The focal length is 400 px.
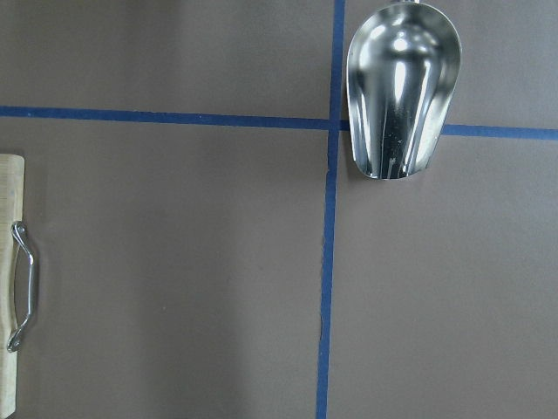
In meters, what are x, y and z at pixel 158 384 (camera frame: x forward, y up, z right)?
(0.379, -0.166, -0.115)

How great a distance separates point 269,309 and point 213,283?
0.06m

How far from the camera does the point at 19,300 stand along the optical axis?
37.8 centimetres

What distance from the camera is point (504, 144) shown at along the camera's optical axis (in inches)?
15.14

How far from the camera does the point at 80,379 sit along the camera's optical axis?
1.243 ft

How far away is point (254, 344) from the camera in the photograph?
38.0cm

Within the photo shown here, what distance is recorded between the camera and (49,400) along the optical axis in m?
0.38

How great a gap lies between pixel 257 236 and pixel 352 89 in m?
0.16

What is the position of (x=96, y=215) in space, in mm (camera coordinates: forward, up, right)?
(381, -7, -174)

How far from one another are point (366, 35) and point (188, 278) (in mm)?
271

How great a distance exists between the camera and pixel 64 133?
0.38m

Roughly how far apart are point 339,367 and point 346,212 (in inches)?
5.78

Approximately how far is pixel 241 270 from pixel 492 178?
254mm

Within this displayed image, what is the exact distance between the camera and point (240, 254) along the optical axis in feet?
1.25

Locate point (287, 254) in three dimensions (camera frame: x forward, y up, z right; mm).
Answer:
(382, -44, 7)

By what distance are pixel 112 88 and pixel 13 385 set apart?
294 millimetres

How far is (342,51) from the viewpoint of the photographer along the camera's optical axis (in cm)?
38.5

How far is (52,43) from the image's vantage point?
383 millimetres
